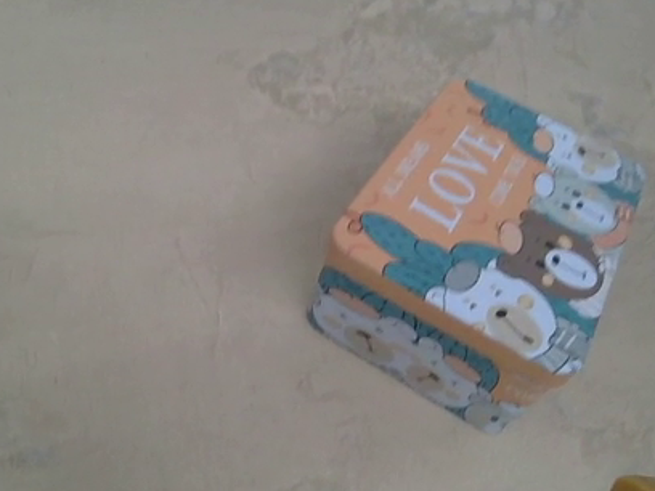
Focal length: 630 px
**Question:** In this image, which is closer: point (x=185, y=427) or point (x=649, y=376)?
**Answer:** point (x=185, y=427)

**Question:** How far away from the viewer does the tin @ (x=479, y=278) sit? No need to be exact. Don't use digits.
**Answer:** thirty centimetres

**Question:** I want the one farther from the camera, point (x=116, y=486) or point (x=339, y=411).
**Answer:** point (x=339, y=411)

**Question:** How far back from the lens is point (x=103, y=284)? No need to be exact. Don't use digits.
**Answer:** thirty-four centimetres

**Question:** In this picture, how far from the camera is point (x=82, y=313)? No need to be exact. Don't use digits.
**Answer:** thirty-two centimetres

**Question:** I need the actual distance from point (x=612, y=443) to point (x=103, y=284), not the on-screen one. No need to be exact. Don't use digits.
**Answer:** twenty-nine centimetres

